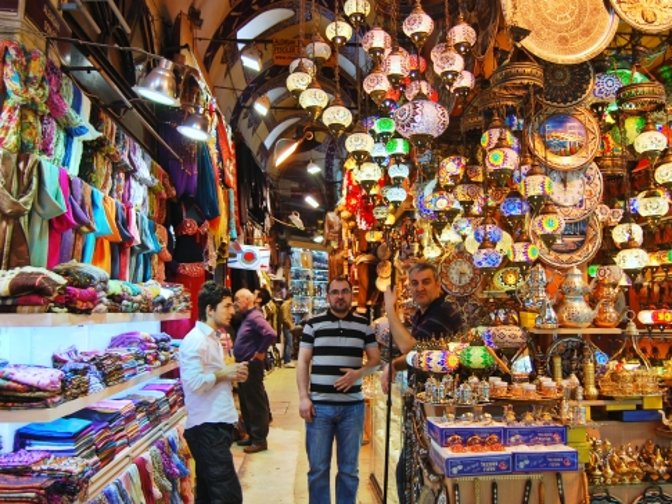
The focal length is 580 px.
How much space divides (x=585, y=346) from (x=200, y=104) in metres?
3.91

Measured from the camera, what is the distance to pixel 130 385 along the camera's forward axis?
3116 millimetres

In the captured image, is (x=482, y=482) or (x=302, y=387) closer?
(x=482, y=482)

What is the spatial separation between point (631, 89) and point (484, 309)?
1.98 metres

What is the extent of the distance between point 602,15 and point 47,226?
121 inches

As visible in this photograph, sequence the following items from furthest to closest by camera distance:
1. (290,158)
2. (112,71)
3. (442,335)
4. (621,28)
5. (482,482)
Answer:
1. (290,158)
2. (621,28)
3. (112,71)
4. (442,335)
5. (482,482)

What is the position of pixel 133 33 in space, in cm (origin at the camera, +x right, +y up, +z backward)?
(-162, 174, -468)

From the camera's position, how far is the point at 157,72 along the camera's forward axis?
10.8 ft

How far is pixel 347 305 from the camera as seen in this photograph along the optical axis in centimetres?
353

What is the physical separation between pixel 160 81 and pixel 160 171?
63.8 inches

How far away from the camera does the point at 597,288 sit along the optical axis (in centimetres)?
355

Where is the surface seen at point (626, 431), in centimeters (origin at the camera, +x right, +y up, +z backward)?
(158, -97, -306)

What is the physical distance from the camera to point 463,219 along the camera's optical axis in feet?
18.4

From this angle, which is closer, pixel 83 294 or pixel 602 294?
pixel 83 294

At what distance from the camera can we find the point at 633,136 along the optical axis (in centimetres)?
434

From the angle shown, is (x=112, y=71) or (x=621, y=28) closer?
(x=112, y=71)

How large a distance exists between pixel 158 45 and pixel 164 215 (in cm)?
172

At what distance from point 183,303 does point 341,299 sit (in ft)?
5.18

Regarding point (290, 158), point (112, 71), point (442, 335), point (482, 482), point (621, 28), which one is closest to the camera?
point (482, 482)

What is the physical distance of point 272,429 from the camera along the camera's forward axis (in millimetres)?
6656

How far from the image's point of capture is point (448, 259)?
5.61 m

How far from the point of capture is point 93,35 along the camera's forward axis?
3834 mm

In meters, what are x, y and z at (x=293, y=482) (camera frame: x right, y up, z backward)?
(-0.35, -1.89, -4.68)
